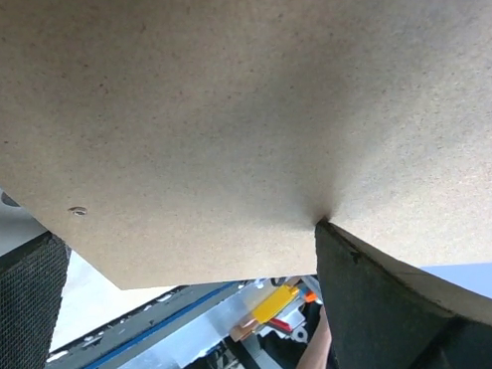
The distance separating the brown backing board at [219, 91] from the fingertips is 2.9 inches.
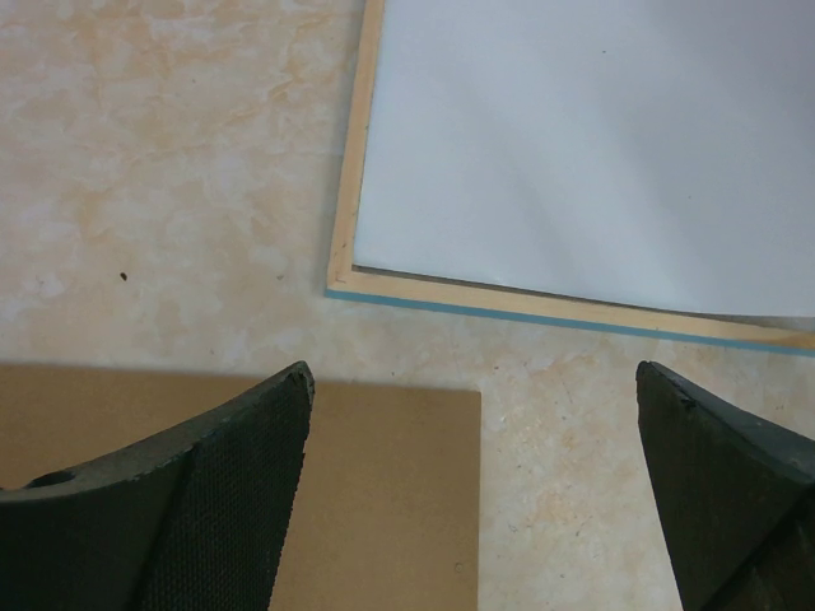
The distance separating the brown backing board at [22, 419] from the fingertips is 11.9 inches.
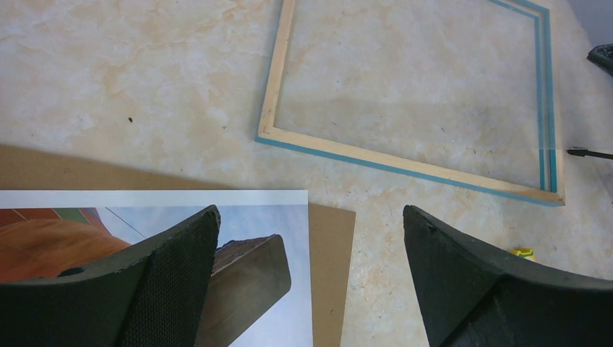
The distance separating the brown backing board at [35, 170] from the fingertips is 11.3 inches.
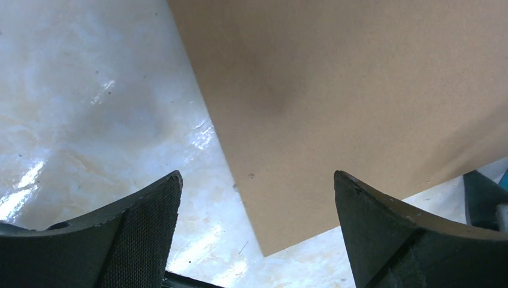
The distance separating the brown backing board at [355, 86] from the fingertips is 3.9 inches.
